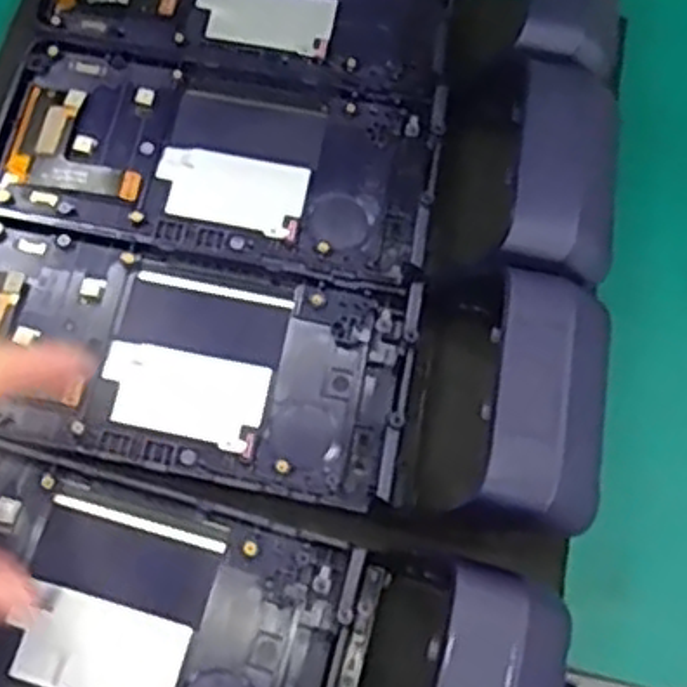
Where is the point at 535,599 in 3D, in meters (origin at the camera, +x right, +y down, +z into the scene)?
(0.052, 0.070, 0.280)

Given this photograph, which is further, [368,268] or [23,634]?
[368,268]

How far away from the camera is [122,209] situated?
14.12 inches

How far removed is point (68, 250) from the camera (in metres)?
0.35

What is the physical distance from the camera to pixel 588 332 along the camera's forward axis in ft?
1.02

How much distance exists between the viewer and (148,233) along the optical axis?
356mm

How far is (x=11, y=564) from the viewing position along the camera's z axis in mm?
249

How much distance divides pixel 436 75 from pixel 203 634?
219mm

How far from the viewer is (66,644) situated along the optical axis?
0.30 m

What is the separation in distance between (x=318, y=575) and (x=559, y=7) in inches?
8.38

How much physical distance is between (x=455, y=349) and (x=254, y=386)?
0.234 feet

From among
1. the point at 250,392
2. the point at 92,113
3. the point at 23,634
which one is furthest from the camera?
the point at 92,113

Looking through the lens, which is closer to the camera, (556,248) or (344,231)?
(556,248)

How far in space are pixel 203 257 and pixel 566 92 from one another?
137mm

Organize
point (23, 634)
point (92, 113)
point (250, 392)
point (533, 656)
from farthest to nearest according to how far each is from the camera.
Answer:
point (92, 113)
point (250, 392)
point (23, 634)
point (533, 656)

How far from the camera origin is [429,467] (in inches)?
13.37

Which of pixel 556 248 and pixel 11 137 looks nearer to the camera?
pixel 556 248

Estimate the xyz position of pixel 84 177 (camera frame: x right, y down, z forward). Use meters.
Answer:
(-0.097, -0.062, 0.364)

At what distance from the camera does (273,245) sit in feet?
1.18

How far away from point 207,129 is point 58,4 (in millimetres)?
87

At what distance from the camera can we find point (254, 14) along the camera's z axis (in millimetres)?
401

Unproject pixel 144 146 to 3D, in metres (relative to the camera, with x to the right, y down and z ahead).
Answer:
(-0.076, -0.075, 0.371)

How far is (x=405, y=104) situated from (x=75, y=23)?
0.14 meters
